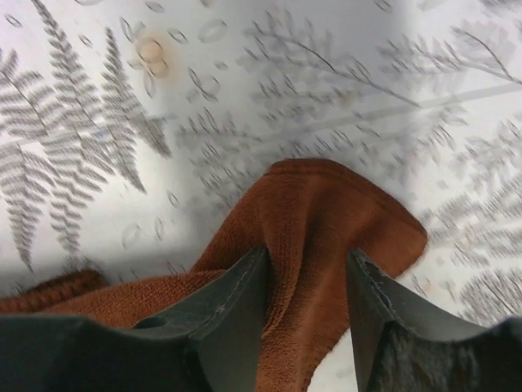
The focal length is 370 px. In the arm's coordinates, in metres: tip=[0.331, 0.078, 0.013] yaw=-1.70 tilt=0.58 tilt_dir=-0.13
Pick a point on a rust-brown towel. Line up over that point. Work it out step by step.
Rust-brown towel: at (313, 211)
Where the gripper would land: (305, 254)
Offset right in the picture ≈ 0.003 m
Offset up in the picture ≈ 0.018 m
Picture right, in the arm's axes = (cos(yaw), sin(yaw)) = (cos(-1.70), sin(-1.70)) = (-0.129, -0.992)
Picture up, in the arm's axes = (-sin(yaw), cos(yaw)) = (0.992, -0.129)
Move = offset right × picture right + offset up × picture up = 0.003 × (-0.129, -0.992) + 0.018 × (0.992, -0.129) = (0.017, -0.005) m
New position = tip + move = (0.331, 0.078) + (0.017, -0.005) = (0.348, 0.073) m
Length of the move = √(0.017² + (-0.005)²) = 0.018 m
Lined up to begin with (within 0.02 m)? 0.018 < 0.02, so yes
